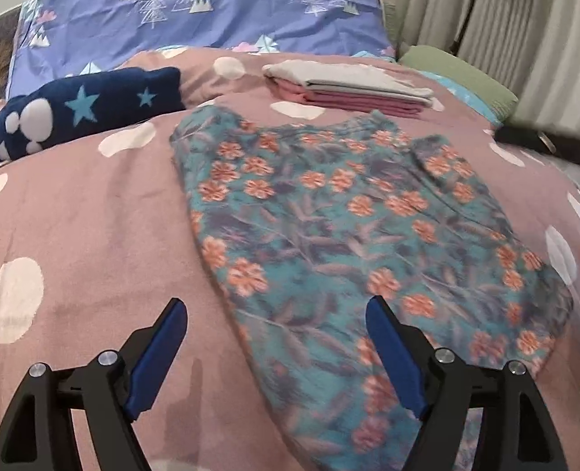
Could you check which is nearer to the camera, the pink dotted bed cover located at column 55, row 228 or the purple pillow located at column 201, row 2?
The pink dotted bed cover.
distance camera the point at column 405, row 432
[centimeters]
9.4 cm.
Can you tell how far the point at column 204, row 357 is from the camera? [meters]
0.132 m.
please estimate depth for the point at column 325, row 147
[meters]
0.238 m.
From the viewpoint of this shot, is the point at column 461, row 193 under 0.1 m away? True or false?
False.
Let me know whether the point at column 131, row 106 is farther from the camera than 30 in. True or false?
False.
